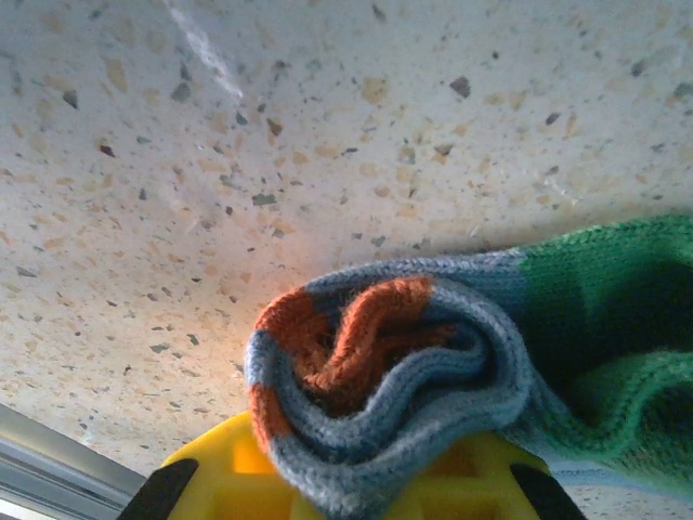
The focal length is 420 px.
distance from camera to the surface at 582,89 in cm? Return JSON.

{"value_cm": 5.5}

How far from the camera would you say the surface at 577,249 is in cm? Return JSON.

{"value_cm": 6.8}

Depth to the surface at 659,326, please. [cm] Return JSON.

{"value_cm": 7.4}

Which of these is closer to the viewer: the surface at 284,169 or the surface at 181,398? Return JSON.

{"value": "surface at 284,169"}

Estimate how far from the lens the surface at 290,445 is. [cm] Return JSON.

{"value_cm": 6.2}

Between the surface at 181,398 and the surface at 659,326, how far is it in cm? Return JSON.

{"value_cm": 11.3}

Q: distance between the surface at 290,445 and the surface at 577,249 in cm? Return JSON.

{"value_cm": 5.5}

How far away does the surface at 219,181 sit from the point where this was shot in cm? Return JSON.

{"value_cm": 6.9}

